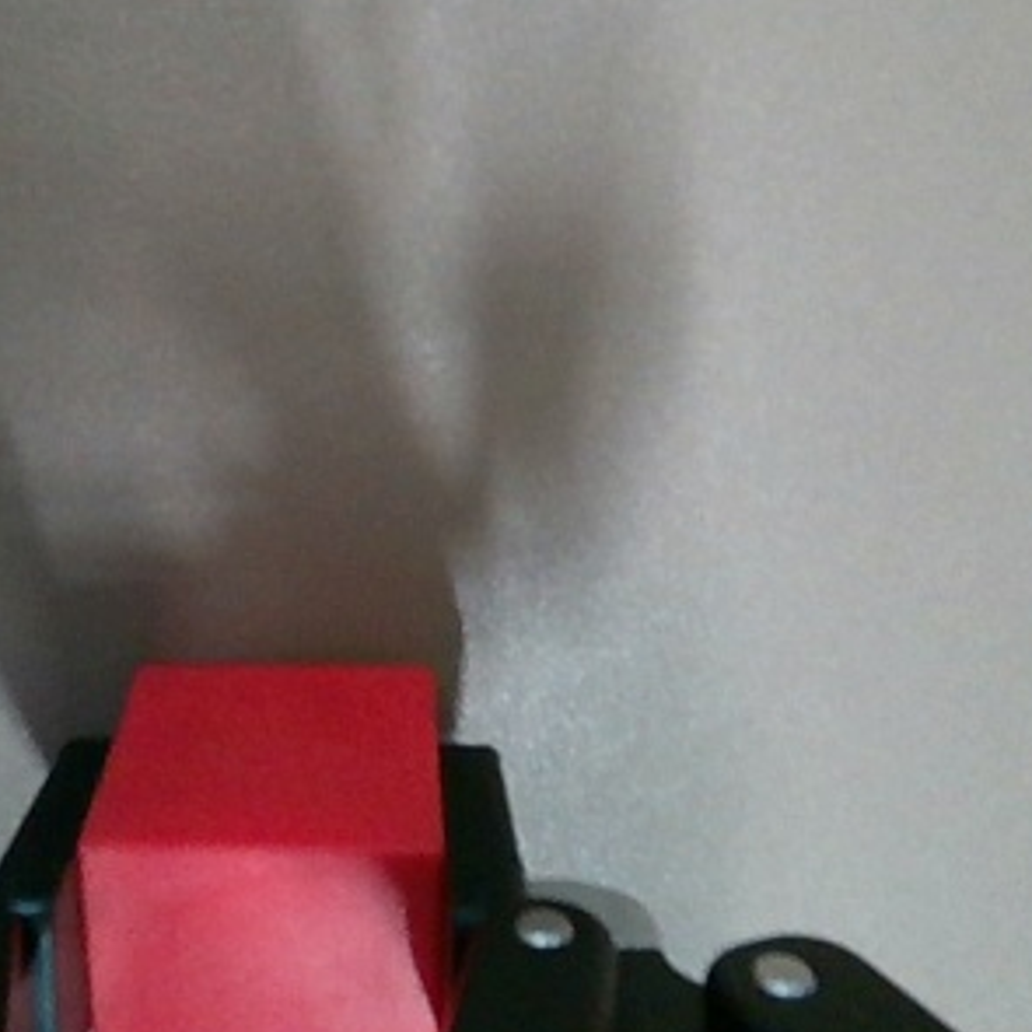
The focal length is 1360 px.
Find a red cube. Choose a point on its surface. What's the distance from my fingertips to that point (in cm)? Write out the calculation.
Where the fingertips would meet: at (282, 880), depth: about 16.4 cm
Red cube: at (260, 858), depth: about 12.5 cm
Ahead = object depth - fingertip depth = 12.5 - 16.4 = -3.9 cm
Right of the fingertips: about 0.0 cm
Down from the fingertips: about -1.7 cm
Distance = sqrt(ahead^2 + right^2 + down^2) = sqrt((-3.9)^2 + 0.0^2 + (-1.7)^2) = 4.3 cm
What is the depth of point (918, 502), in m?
0.155
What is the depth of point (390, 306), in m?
0.144
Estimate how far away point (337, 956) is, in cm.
12.8
